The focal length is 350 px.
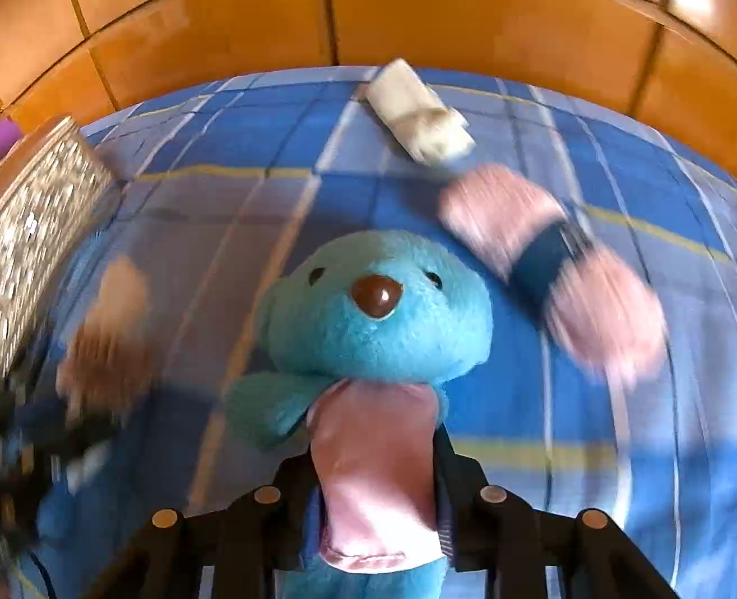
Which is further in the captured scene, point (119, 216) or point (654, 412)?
point (119, 216)

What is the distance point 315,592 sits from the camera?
0.243ft

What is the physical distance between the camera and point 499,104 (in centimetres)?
26.8

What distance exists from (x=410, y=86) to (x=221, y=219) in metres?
0.168

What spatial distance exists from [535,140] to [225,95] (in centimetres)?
31.6

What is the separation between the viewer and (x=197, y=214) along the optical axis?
0.659 feet

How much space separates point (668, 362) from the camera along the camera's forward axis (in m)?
0.128

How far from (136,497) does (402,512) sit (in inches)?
4.65

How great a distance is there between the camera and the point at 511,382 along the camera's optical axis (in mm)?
132

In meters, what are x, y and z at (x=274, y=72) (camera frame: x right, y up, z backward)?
(-0.114, 0.279, -0.341)

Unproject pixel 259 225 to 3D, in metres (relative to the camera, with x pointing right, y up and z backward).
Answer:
(-0.063, 0.044, -0.192)

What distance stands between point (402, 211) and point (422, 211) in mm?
11

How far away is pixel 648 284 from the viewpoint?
156 mm

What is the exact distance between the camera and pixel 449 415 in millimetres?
126

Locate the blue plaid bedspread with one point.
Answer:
[666, 478]

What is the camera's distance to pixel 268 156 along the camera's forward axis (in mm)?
231

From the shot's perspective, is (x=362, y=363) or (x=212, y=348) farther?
(x=212, y=348)

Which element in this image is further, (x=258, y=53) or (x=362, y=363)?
(x=258, y=53)
